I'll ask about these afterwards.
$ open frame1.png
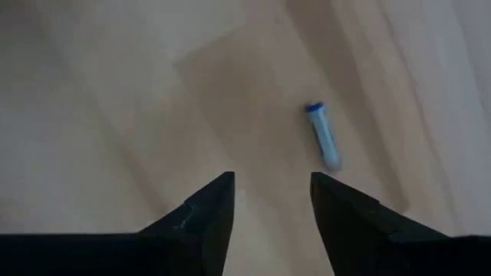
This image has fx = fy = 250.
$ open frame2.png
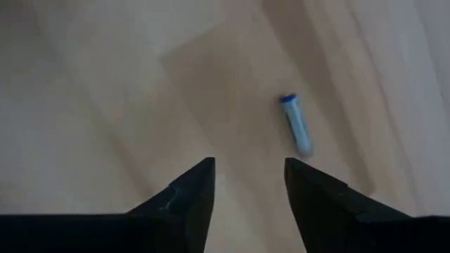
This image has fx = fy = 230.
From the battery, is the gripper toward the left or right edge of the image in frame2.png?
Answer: left
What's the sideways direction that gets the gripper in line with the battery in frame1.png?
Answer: right
